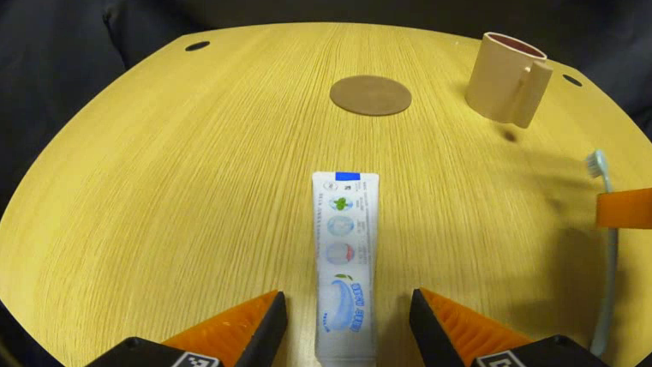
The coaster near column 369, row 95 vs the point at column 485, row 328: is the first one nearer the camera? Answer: no
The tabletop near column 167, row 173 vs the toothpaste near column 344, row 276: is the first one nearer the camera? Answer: no
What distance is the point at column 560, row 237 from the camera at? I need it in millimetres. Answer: ~156 mm
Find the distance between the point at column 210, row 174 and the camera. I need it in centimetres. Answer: ~21.2 cm
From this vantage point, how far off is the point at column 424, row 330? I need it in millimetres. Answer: ~108 mm
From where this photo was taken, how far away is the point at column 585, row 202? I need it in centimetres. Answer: ~17.5 cm
